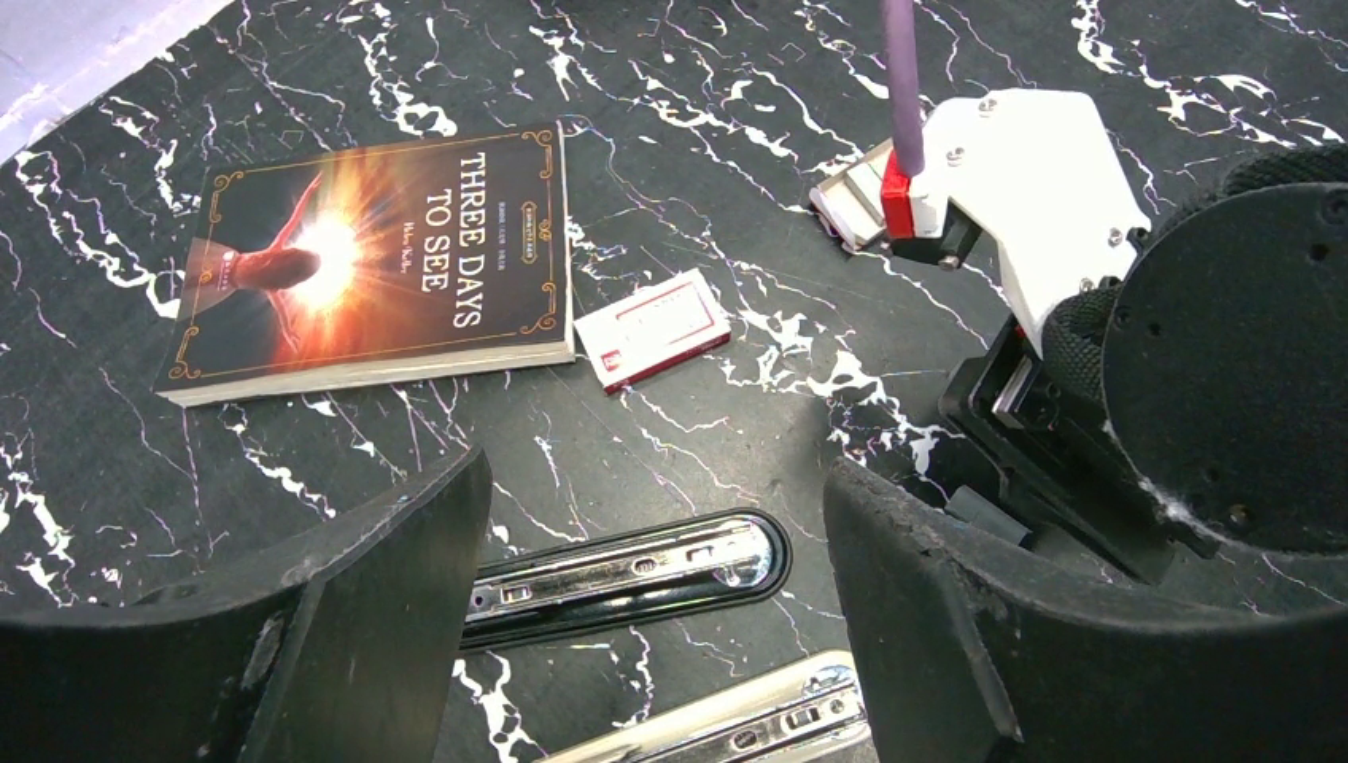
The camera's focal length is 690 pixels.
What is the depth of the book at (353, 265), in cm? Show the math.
Real size ≈ 20.8 cm
Endpoints: (182, 286), (566, 241)
Size in pixels = sqrt((566 - 182)^2 + (286 - 241)^2) = 387 px
Distance from the camera = focal length * real size / size in pixels = 690 * 20.8 / 387 = 37.1 cm
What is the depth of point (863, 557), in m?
0.120
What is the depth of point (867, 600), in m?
0.117
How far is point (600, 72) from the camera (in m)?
0.406
